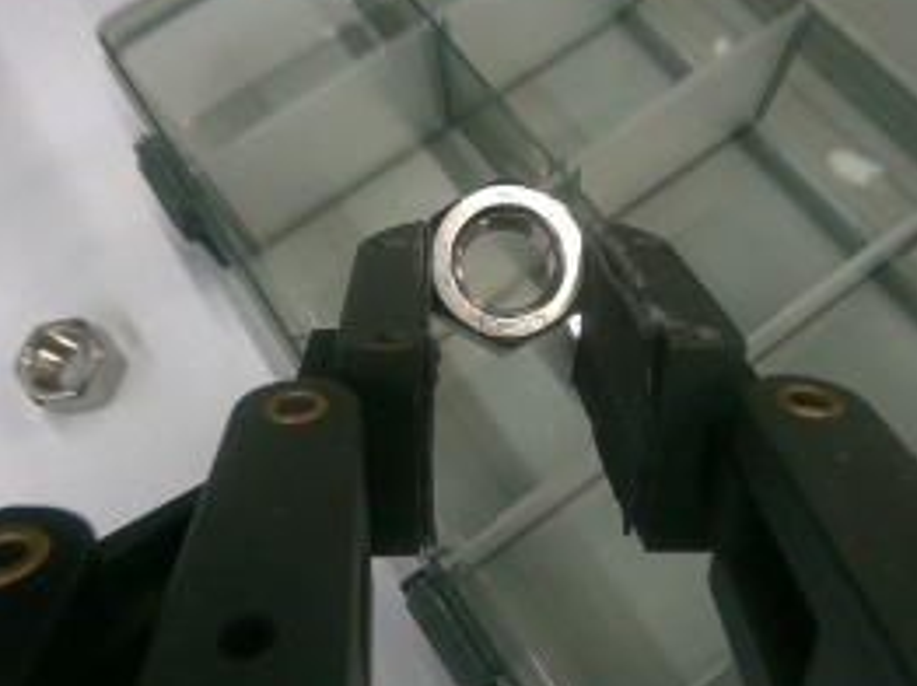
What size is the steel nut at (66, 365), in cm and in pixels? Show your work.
Real size ≈ 2.4 cm
Edges: (22, 347), (116, 385)
Size in pixels = √((116 - 22)² + (385 - 347)²) = 101 px
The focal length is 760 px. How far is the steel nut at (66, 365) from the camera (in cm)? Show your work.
Distance from the camera = focal length · real size / size in pixels = 760 · 2.4 / 101 = 18.1 cm
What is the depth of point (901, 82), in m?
0.150
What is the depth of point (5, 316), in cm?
20.2
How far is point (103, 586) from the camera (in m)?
0.062
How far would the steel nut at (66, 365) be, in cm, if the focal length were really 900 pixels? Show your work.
Distance from the camera = focal length · real size / size in pixels = 900 · 2.4 / 101 = 21.4 cm
